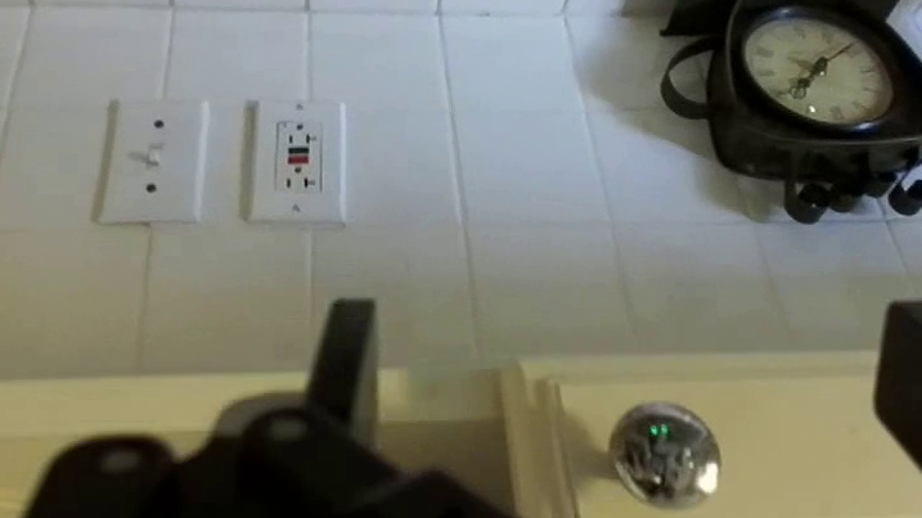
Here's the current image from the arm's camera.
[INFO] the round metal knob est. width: 3cm
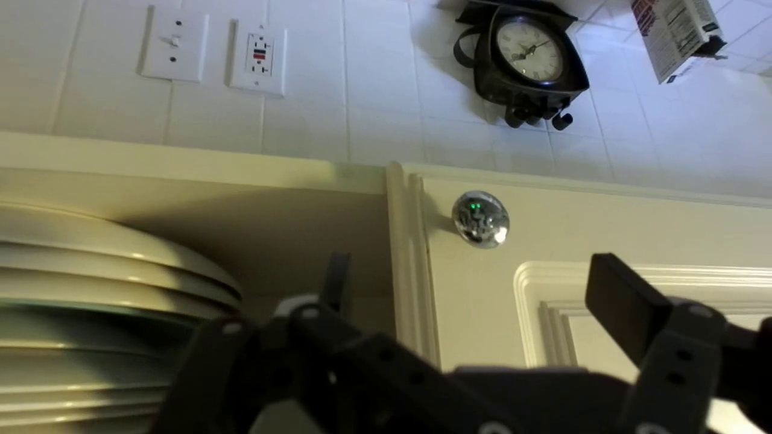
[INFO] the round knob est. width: 3cm
